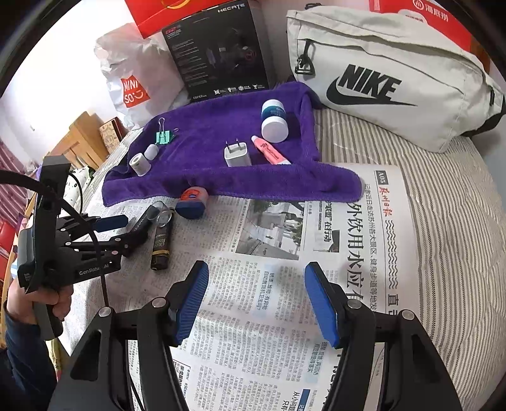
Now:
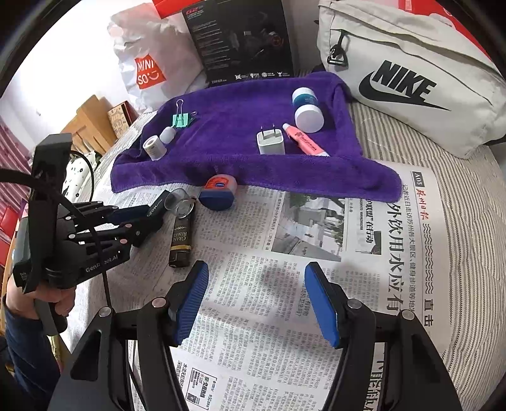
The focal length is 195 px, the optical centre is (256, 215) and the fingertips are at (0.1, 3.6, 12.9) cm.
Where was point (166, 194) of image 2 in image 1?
[151, 209]
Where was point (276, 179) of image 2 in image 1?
[241, 188]
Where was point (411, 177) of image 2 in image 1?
[374, 176]
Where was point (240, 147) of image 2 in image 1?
[214, 161]
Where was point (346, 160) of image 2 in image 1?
[301, 166]
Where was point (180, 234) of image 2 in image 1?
[160, 240]
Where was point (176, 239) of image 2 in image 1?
[156, 245]
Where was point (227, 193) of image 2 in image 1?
[199, 203]
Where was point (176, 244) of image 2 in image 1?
[156, 250]
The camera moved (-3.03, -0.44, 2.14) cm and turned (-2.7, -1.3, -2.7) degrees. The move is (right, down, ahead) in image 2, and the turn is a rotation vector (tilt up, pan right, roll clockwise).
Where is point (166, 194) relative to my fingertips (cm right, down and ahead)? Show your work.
Match in image 1: (151, 209)
Lens distortion: too large to triangulate
Depth by eye ≈ 21.6 cm
Right of the camera ≈ -10.9 cm
Down from the camera ≈ -2.5 cm
From the fingertips = (right, down, depth) - fingertips = (-10.9, -2.5, 21.6) - (0.1, 3.6, 12.9) = (-11.0, -6.1, 8.7) cm
Would closing now pinch that exact spot? no
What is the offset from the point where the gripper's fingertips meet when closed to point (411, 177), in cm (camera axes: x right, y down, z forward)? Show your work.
Match in image 1: (374, 176)
Lens distortion: too large to triangulate
Depth by eye ≈ 15.9 cm
Right of the camera ≈ 16.8 cm
Down from the camera ≈ -4.1 cm
From the fingertips = (right, down, depth) - fingertips = (16.8, -4.1, 15.9) - (0.1, 3.6, 12.9) = (16.7, -7.7, 3.0) cm
Would closing now pinch that exact spot? no
